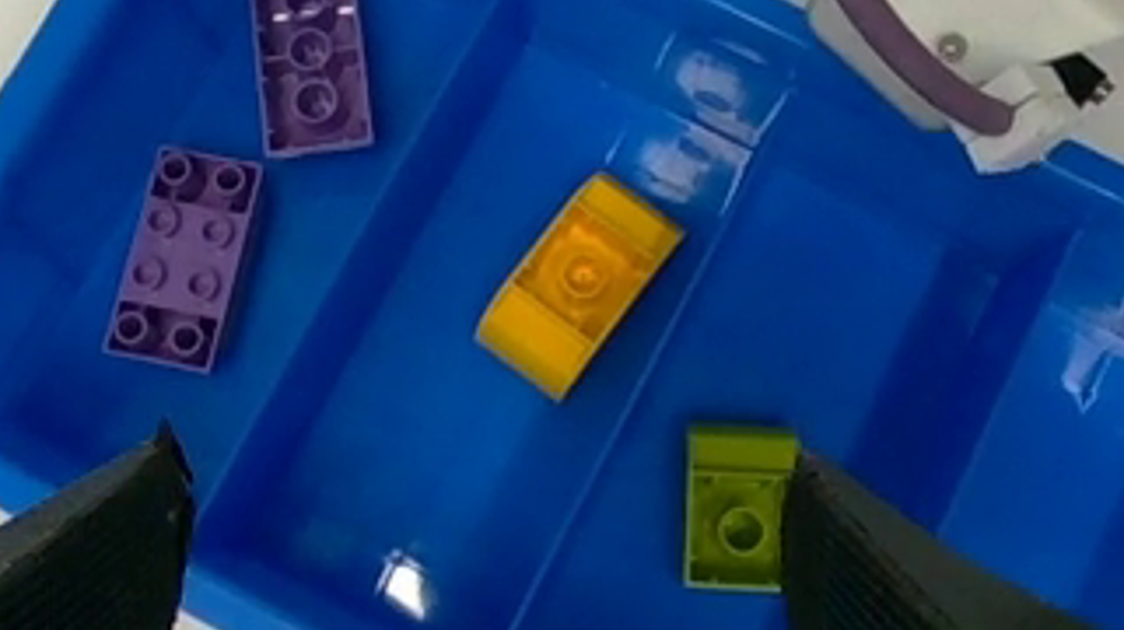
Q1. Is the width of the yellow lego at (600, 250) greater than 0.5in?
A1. yes

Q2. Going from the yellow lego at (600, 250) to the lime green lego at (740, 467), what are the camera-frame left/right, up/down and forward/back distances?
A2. 1.5in to the right, 2.4in down and 0.6in back

